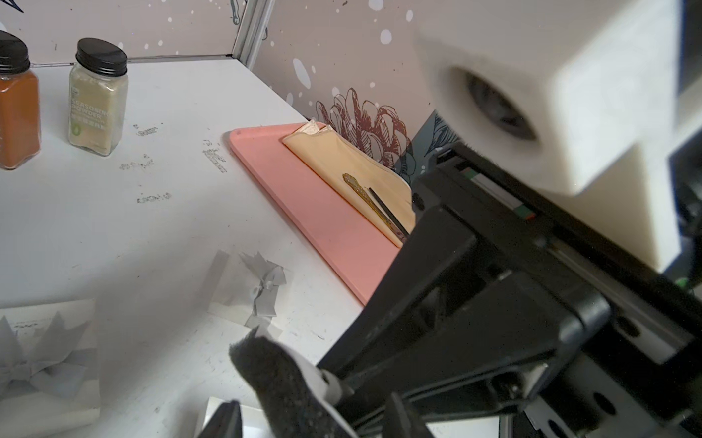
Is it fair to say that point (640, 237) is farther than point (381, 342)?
No

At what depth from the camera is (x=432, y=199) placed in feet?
0.426

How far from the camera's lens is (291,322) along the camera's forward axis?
1.149 feet

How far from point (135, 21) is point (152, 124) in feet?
0.682

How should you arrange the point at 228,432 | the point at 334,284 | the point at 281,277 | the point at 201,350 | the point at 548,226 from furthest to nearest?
1. the point at 334,284
2. the point at 281,277
3. the point at 201,350
4. the point at 548,226
5. the point at 228,432

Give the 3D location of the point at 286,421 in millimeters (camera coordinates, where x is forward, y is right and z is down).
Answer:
(84, -17, 49)

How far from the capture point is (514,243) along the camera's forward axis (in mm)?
110

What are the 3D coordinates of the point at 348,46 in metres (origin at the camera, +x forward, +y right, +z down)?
(0.684, -0.010, -0.326)

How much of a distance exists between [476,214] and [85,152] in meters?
0.413

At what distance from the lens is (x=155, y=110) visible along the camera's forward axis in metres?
0.455

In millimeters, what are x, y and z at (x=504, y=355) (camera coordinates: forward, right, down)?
(94, 40, 34)

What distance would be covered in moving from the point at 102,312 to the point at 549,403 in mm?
302

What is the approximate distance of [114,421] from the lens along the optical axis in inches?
8.45

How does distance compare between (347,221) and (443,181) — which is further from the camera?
(347,221)

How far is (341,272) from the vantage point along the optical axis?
42.9 cm

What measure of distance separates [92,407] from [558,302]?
0.248 metres

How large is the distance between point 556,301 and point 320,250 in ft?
1.172

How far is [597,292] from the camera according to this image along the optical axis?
0.098 meters

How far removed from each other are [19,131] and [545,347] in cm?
40.7

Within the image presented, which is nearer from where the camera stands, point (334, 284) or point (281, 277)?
point (281, 277)

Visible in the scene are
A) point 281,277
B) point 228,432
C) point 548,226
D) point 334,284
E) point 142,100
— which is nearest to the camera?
point 228,432

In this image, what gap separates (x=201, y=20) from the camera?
62.4 cm

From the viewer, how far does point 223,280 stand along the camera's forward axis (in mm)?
330
